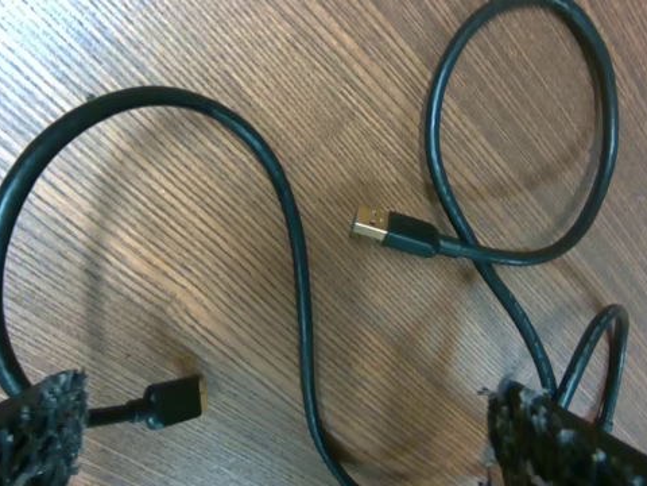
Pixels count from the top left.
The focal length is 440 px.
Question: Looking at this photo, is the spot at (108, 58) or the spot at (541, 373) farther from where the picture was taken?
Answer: the spot at (541, 373)

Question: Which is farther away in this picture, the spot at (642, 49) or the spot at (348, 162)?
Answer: the spot at (642, 49)

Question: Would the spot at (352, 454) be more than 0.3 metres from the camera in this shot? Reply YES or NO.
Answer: NO

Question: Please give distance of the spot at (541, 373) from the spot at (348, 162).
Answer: around 0.143 metres

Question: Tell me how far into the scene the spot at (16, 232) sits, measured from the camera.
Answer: around 0.136 metres

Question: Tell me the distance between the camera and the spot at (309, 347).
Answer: around 0.179 metres

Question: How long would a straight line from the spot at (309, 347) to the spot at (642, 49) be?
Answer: around 0.196 metres

